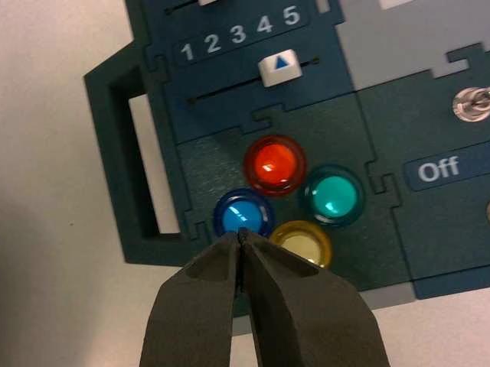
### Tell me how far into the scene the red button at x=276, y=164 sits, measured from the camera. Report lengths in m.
0.162 m

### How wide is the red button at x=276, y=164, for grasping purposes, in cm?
3.2 cm

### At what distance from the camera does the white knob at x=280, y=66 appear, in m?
0.159 m

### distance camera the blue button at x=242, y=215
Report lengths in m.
0.165 m

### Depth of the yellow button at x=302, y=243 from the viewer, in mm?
160 mm

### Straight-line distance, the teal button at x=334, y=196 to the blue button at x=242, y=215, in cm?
4.6 cm

